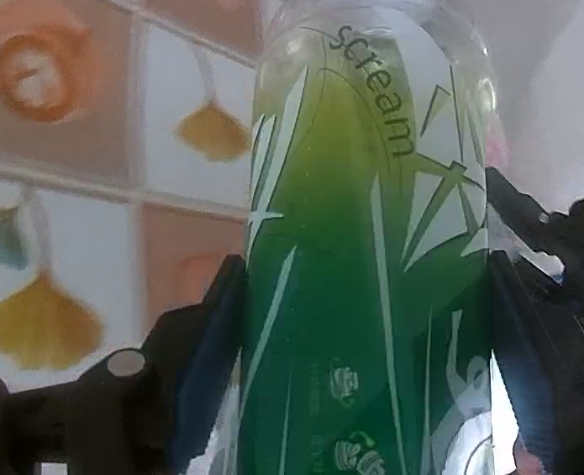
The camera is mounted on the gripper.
(1) Say the depth of the point at x=160, y=389. No need to be exact. Say it as you would aloud.
Solution: nine centimetres
(2) What distance is there between the point at x=176, y=103 and the point at x=283, y=357? No need to be exact. Say it as you would aloud.
Solution: eighteen centimetres
(3) Is the camera closer to the point at x=128, y=146 than to the point at x=283, y=357? Answer yes or no.
Solution: no
(4) Which one is closer up, the point at x=63, y=242 or the point at x=176, y=103?
Solution: the point at x=63, y=242
(5) Distance from camera to the point at x=313, y=449: does it exceed 4.6 centimetres? Answer yes or no.
Solution: yes
